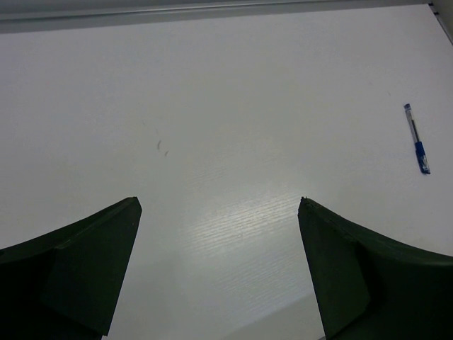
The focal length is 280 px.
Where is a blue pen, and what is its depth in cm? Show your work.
Pixel: (420, 154)
Edge pixels: (406, 104), (426, 173)
Size in the image = √((426 − 406)² + (173 − 104)²) = 72 px
Physical size ≈ 14.7 cm
Depth = focal length × physical size / size in the image = 280 × 14.7 / 72 = 57.2 cm
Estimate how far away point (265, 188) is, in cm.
42.7
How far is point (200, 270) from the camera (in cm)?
36.7
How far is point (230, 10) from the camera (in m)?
0.523
